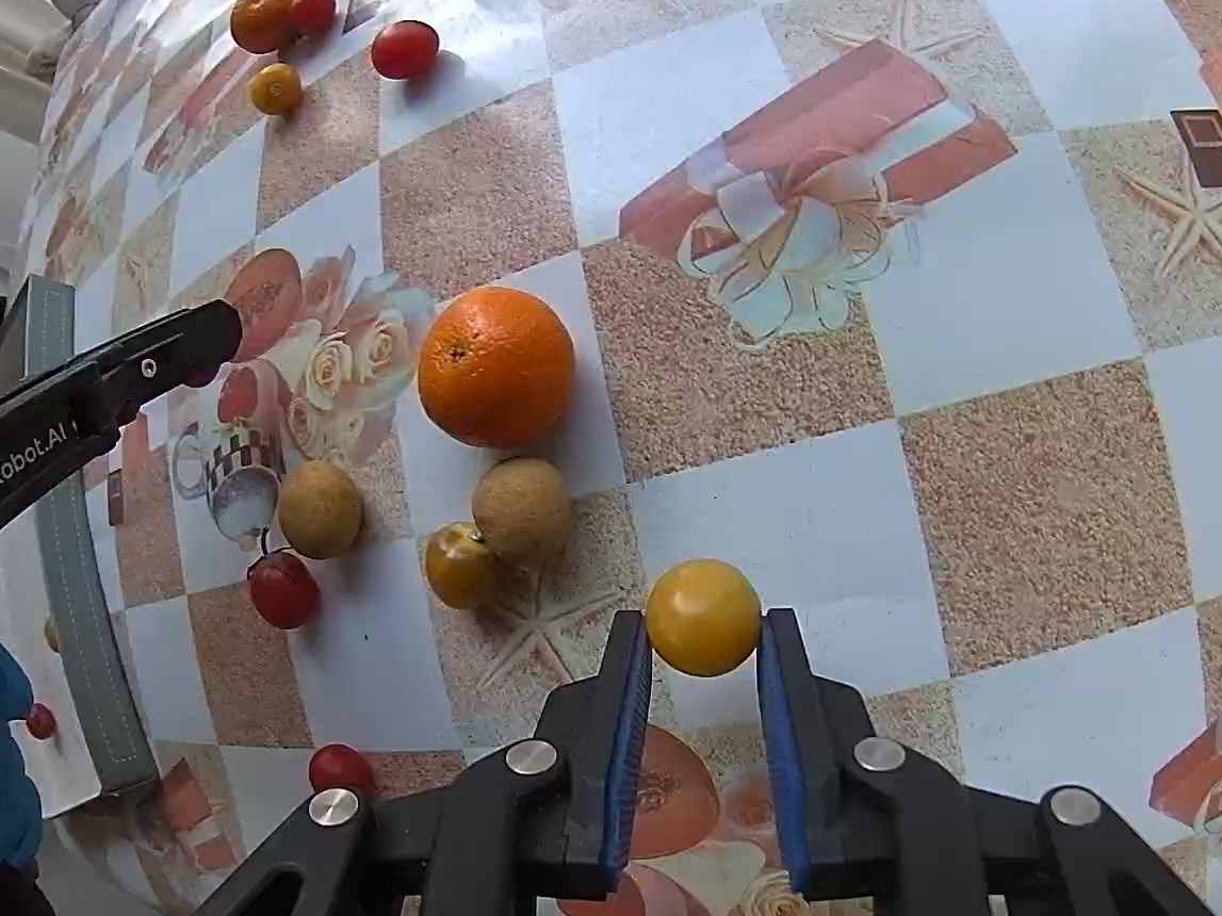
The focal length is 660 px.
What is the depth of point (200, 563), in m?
0.20
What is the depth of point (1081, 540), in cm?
13.4
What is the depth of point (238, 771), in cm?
19.1
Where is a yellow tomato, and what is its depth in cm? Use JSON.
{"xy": [701, 612], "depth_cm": 10.9}
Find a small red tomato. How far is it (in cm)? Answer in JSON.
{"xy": [405, 50], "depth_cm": 17.0}
